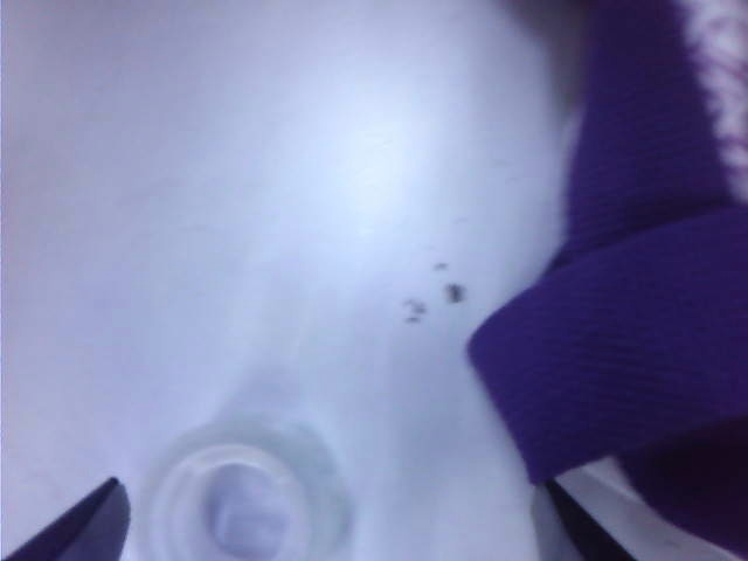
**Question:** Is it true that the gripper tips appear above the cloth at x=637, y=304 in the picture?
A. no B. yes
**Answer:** A. no

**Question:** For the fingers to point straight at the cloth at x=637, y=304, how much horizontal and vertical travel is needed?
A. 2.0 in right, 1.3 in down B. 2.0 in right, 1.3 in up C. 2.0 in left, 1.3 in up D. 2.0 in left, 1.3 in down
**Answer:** B. 2.0 in right, 1.3 in up

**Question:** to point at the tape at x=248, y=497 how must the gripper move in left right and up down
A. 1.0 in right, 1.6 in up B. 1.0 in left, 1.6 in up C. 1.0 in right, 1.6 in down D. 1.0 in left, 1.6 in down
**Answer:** D. 1.0 in left, 1.6 in down

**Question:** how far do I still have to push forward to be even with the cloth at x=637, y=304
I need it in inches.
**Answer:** 0.4 in.

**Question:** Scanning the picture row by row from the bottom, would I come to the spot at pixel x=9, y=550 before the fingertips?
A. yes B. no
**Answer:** A. yes

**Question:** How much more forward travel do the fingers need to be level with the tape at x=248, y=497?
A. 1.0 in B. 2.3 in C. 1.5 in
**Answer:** A. 1.0 in

